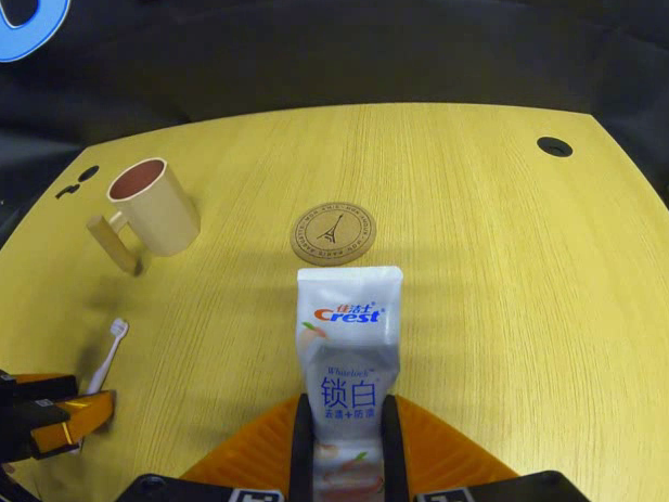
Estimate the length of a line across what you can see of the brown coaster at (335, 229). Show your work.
Actual size ≈ 8.9 cm
Edge pixels: (292, 233), (374, 233)
Apparent size = 374 − 292 = 82 px
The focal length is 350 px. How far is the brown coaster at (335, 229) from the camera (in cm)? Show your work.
Distance from the camera = focal length × actual size ÷ apparent size = 350 × 8.9 ÷ 82 = 38.0 cm
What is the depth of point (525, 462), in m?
0.188
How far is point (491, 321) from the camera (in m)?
0.277
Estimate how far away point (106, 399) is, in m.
0.242
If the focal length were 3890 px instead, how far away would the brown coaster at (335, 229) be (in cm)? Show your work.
Distance from the camera = focal length × actual size ÷ apparent size = 3890 × 8.9 ÷ 82 = 422.2 cm
